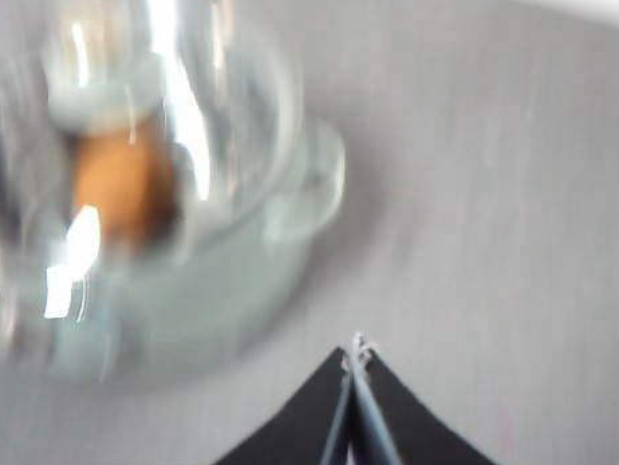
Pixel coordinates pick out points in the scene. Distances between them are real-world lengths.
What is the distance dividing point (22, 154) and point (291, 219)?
220 millimetres

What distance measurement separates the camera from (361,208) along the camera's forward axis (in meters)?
0.528

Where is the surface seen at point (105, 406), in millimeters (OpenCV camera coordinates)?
(-141, 121, 432)

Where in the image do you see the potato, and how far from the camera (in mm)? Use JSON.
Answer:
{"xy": [121, 186], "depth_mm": 410}

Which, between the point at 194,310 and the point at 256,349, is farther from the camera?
the point at 256,349

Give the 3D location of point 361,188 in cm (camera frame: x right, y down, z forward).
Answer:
(4.6, -4.0, 54.2)

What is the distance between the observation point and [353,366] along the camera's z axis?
120 mm

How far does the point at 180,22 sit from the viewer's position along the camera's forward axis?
454mm

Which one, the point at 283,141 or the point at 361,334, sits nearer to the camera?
the point at 283,141

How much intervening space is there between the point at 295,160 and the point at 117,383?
20.6cm

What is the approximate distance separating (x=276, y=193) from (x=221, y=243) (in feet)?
0.151

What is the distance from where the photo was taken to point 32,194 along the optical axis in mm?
470

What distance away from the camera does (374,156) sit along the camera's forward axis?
0.565 m

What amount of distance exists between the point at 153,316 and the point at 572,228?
1.145ft

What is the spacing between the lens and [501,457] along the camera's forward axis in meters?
0.396

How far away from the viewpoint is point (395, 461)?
0.269 feet

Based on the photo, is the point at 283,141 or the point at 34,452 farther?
the point at 34,452

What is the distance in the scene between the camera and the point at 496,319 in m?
0.458
